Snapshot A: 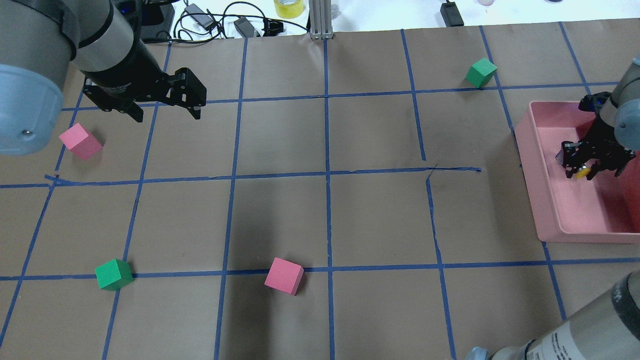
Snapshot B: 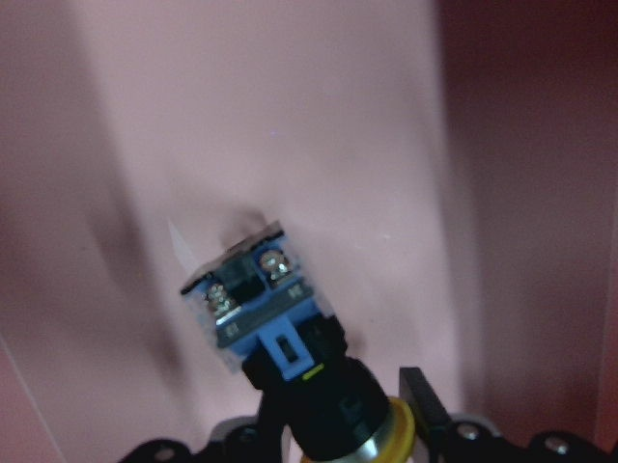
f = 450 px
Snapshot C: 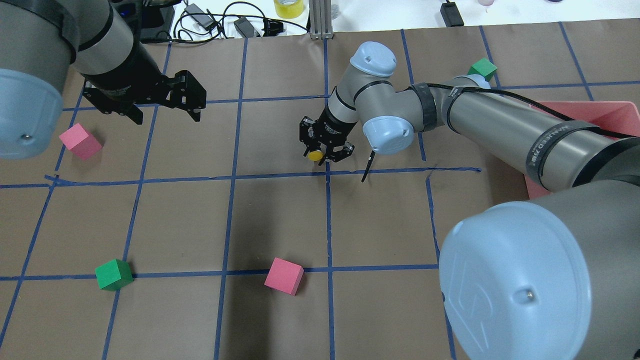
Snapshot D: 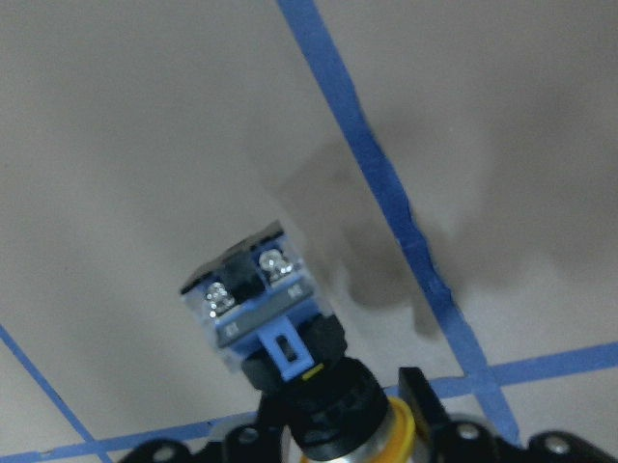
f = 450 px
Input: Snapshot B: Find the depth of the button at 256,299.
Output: Around 116 mm.
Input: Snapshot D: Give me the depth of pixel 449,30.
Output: Depth: 121 mm.
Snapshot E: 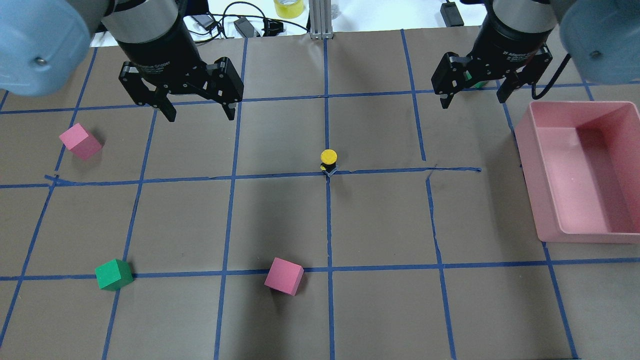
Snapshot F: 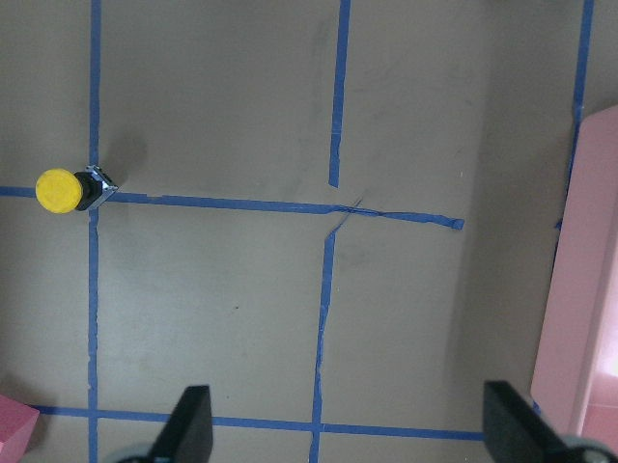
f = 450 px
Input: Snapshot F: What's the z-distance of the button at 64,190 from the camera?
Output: The depth is 368 mm.
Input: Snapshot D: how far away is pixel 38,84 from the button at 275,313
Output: Looks like 129 mm.
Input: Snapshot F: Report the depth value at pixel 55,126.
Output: 448 mm or so.
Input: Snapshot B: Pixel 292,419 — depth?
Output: Around 115 mm.
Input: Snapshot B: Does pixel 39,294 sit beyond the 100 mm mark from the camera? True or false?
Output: True
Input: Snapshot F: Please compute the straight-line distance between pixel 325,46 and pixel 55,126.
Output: Just about 283 mm.
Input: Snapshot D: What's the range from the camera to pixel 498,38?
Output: Depth: 118 mm.
